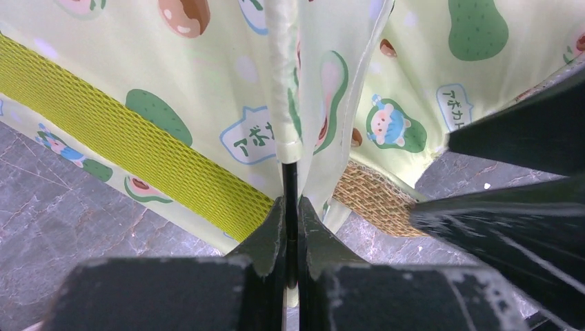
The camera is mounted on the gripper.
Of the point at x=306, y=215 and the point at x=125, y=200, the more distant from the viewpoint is the point at x=125, y=200.
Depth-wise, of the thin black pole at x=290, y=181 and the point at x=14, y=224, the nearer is the thin black pole at x=290, y=181.
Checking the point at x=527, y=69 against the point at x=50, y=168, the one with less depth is the point at x=527, y=69.
